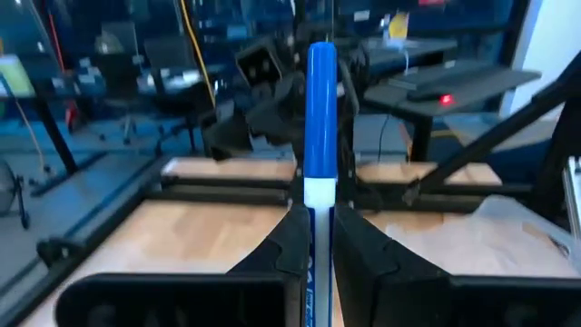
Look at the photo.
### What's the range from the camera to point column 489, row 108?
[A] 6.39 metres
[B] 3.05 metres
[B] 3.05 metres

### How far off is point column 132, row 143 from whoever took this picture?
[A] 6.41 metres
[B] 3.20 metres
[B] 3.20 metres

### If you stretched a string from point column 122, row 43 straight to point column 489, row 108, how long would it be?
[A] 2.22 metres
[B] 3.88 metres
[B] 3.88 metres

### For the log: distance between point column 74, row 115 and point column 19, row 231?
[A] 1.40 metres
[B] 2.11 metres
[B] 2.11 metres

